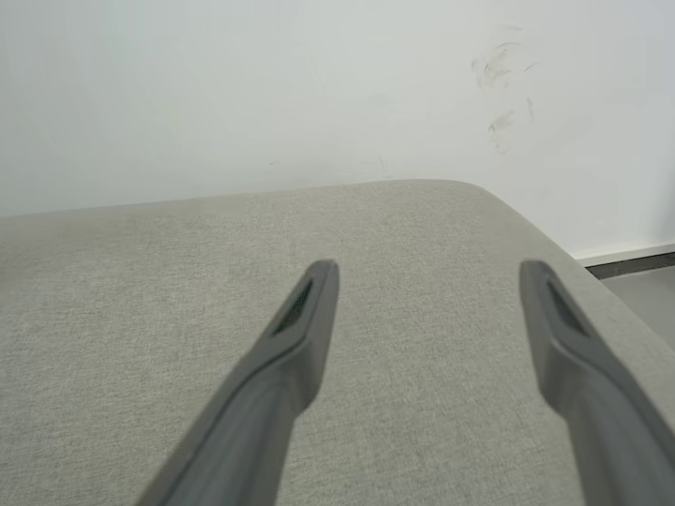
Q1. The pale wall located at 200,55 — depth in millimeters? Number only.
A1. 610

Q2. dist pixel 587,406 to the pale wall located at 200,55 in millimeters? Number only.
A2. 642

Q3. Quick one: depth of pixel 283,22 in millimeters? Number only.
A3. 600

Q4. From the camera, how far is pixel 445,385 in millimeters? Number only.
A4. 274

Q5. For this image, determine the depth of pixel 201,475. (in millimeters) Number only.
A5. 67

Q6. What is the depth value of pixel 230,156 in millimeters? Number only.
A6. 674

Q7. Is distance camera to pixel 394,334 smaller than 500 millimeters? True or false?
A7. true

